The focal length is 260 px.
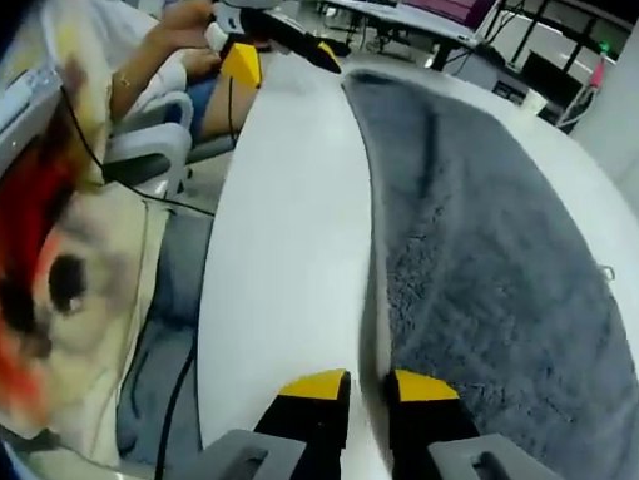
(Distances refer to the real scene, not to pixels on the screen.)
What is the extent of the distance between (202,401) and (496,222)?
0.268 meters

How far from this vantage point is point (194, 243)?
1.058 ft

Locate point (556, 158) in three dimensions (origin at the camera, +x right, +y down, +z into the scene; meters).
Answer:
(0.531, -0.200, 0.404)

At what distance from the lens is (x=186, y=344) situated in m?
0.253

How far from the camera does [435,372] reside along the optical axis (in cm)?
12.5

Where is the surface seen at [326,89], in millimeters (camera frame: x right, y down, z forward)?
(3, -212, 332)

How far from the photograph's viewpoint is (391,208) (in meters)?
0.200

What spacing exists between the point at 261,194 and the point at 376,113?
19.5cm

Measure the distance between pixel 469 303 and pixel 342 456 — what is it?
125mm

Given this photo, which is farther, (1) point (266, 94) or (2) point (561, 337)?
(1) point (266, 94)

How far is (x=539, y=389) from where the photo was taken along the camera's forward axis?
0.113 m

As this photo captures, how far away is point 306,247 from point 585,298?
0.275 metres

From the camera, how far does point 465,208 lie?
211 mm

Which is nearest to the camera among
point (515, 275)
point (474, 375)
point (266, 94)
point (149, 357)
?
point (474, 375)

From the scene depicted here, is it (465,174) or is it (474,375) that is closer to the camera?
(474,375)

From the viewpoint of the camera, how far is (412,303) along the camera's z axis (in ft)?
0.496

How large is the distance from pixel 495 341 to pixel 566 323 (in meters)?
0.094

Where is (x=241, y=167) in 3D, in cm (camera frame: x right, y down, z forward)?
(-6.7, -6.0, 21.0)

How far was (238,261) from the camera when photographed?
159 millimetres

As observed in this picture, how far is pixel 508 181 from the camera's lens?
0.257 m

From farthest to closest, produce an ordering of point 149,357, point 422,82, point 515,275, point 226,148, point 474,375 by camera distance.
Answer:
point 226,148, point 422,82, point 149,357, point 515,275, point 474,375

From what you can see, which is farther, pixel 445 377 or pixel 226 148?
pixel 226 148

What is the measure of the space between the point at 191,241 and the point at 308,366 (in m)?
0.263
